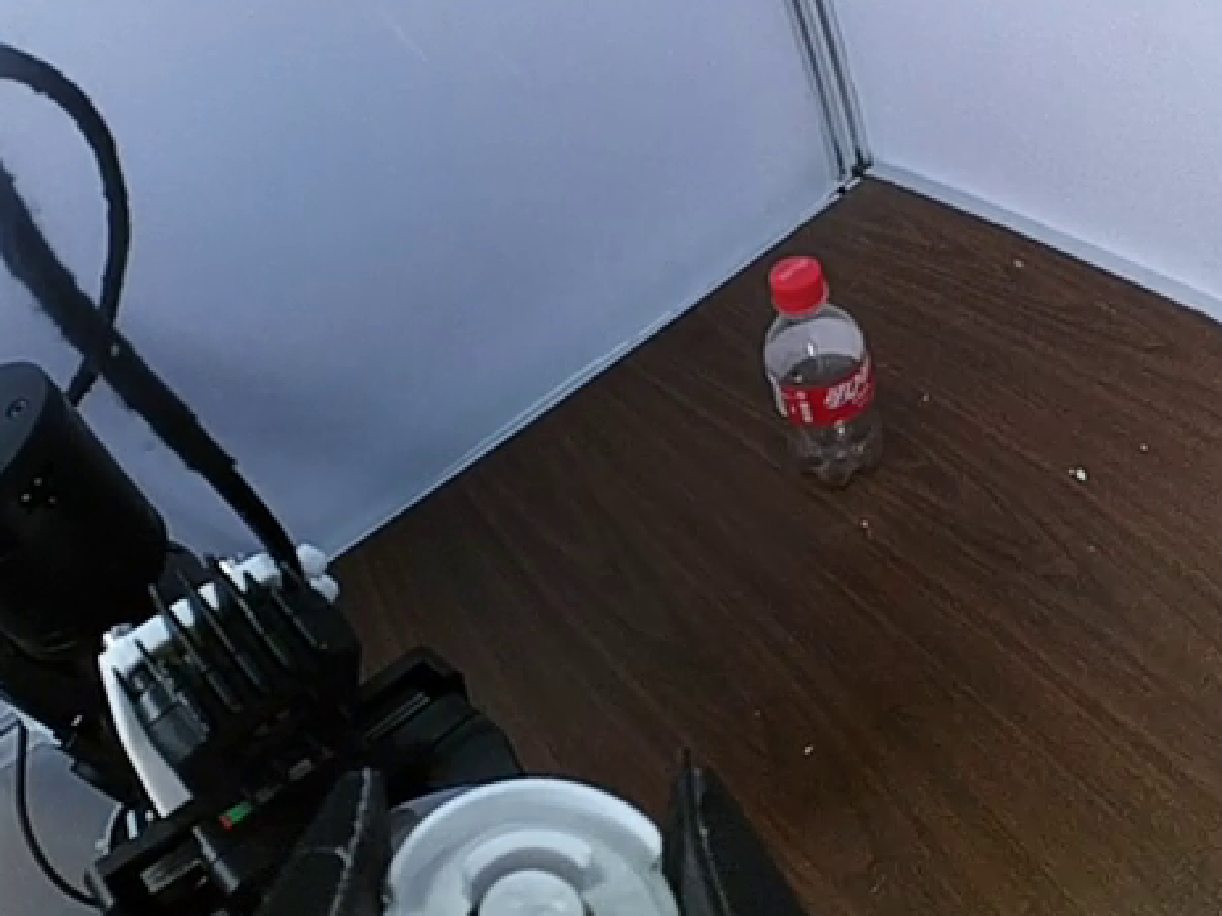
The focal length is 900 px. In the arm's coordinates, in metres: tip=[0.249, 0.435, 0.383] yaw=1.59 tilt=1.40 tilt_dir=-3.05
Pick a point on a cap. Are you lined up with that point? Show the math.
Cap: pixel (798, 278)
Where the gripper would land if lowered vertically: (606, 892)
Gap right in the image: about 0.083 m
Gap up in the image: about 0.363 m
Image right, in the arm's axes = (cos(yaw), sin(yaw)) = (cos(1.59), sin(1.59)) = (-0.019, 1.000)
Image up, in the arm's axes = (-sin(yaw), cos(yaw)) = (-1.000, -0.019)
Move = gap right * image right + gap up * image up = 0.083 * (-0.019, 1.000) + 0.363 * (-1.000, -0.019) = (-0.365, 0.076) m
Target = tip + move = (0.249, 0.435) + (-0.365, 0.076) = (-0.116, 0.511) m
Distance to move = sqrt((-0.365)^2 + 0.076^2) = 0.373 m
Lined up (within 0.02 m)? 0.373 >= 0.02, so no
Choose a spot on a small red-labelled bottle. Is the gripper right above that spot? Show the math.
Small red-labelled bottle: pixel (822, 373)
Where the gripper would land if lowered vertically: (606, 892)
Gap right in the image: about 0.080 m
Gap up in the image: about 0.350 m
Image right, in the arm's axes = (cos(yaw), sin(yaw)) = (cos(1.59), sin(1.59)) = (-0.019, 1.000)
Image up, in the arm's axes = (-sin(yaw), cos(yaw)) = (-1.000, -0.019)
Move = gap right * image right + gap up * image up = 0.080 * (-0.019, 1.000) + 0.350 * (-1.000, -0.019) = (-0.352, 0.073) m
Target = tip + move = (0.249, 0.435) + (-0.352, 0.073) = (-0.103, 0.508) m
Distance to move = sqrt((-0.352)^2 + 0.073^2) = 0.359 m
Lined up (within 0.02 m)? 0.359 >= 0.02, so no
